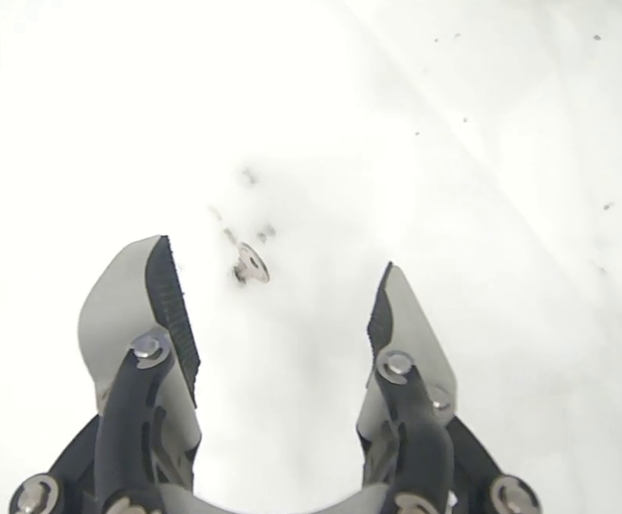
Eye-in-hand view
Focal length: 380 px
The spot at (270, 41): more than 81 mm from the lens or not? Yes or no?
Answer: Yes
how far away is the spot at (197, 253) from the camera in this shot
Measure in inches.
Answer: 7.3 in
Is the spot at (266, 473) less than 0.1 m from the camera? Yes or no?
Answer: No
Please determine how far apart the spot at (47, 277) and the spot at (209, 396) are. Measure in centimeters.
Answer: 11.9 cm
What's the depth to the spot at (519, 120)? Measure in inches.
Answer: 6.1 in
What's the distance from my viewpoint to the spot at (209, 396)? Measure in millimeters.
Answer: 186 mm
